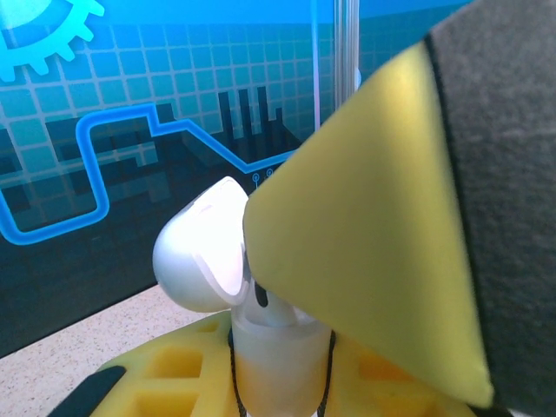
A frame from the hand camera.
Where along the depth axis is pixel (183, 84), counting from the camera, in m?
Its depth is about 0.538 meters.
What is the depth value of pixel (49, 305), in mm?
It's about 484 millimeters away.
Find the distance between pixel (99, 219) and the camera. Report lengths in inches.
Somewhere near 19.8 inches.
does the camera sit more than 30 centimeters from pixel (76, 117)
Yes
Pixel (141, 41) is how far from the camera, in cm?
Somewhere near 48.2 centimeters.
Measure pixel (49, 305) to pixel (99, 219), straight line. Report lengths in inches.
Around 5.5 inches.
